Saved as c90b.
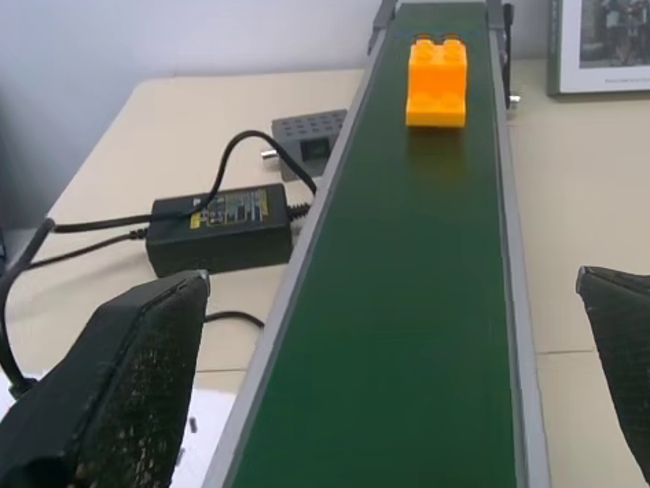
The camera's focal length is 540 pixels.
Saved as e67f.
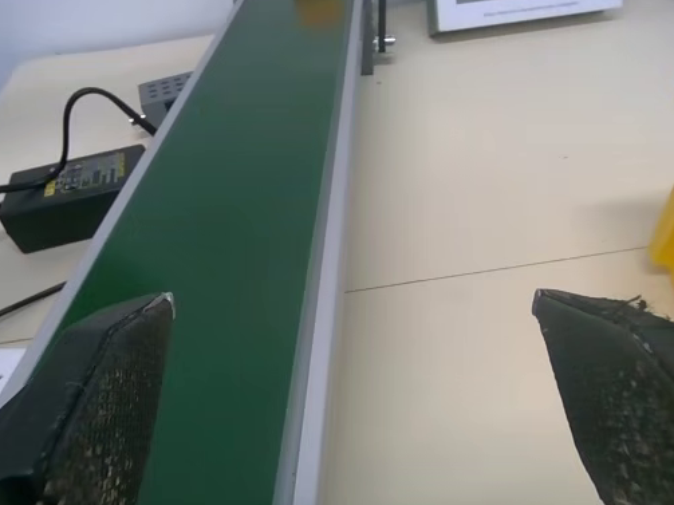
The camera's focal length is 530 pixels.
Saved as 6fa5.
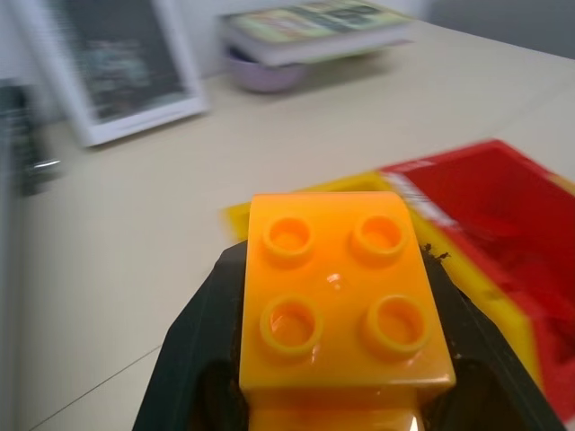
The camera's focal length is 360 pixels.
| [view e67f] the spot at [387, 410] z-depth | 0.21 meters. |
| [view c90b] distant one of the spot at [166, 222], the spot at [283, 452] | The spot at [166, 222]. |
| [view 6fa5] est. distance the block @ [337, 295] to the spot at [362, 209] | 0.02 meters. |
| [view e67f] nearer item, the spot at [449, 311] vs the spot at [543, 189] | The spot at [449, 311]. |
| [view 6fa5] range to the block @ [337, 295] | 0.06 meters. |
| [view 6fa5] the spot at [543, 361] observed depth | 0.17 meters. |
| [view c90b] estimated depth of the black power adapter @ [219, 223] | 0.36 meters. |
